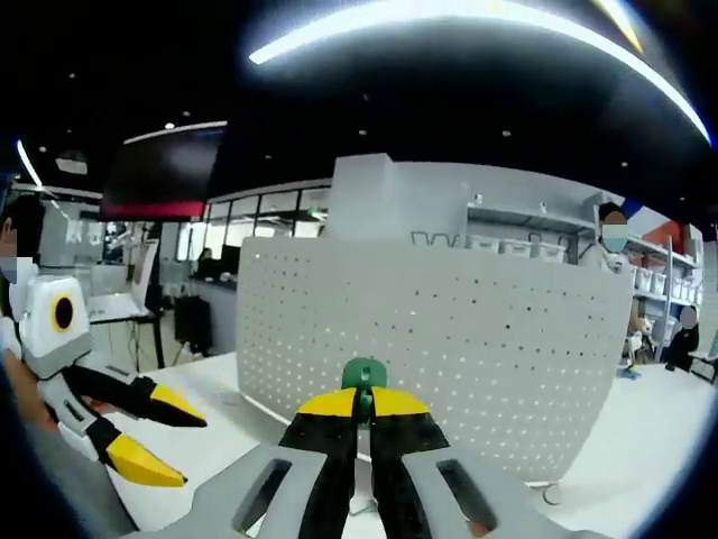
Input: What's nearer the camera in this picture, the bench at <213, 438> or the green hook at <364, 376>?
Output: the green hook
Input: What's nearer the camera in this picture, the white perforated mounting plate at <449, 337> or the spot at pixel <313, 411>?
Output: the spot at pixel <313, 411>
Input: What's nearer the camera in this picture, the spot at pixel <531, 359> or the spot at pixel <214, 336>?
Output: the spot at pixel <531, 359>
Input: What's nearer the camera in this picture, the spot at pixel <462, 380> or the spot at pixel <494, 215>?
Output: the spot at pixel <462, 380>
Input: What's nearer the camera in this picture, the spot at pixel <298, 195> or the spot at pixel <429, 81>?
Output: the spot at pixel <429, 81>
Input: Between the green hook at <364, 376> and the bench at <213, 438>, how far is it?
Output: approx. 15.8 inches
Input: Estimate the true distance between the spot at pixel <298, 195> and the white perforated mounting plate at <449, 337>.
Output: approx. 165.2 inches
